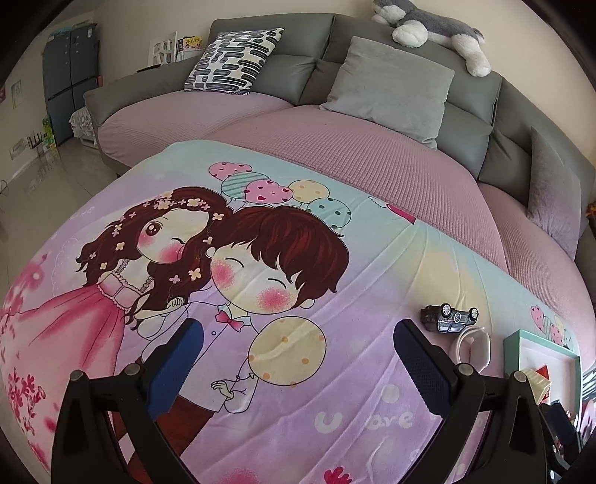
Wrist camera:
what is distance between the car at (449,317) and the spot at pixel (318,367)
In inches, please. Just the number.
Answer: 5
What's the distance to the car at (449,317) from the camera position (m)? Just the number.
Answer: 0.18
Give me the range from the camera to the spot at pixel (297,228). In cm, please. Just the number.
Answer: 26
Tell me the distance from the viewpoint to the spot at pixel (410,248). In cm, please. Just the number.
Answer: 27
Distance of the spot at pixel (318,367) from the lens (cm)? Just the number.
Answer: 17
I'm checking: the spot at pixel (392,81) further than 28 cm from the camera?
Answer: yes
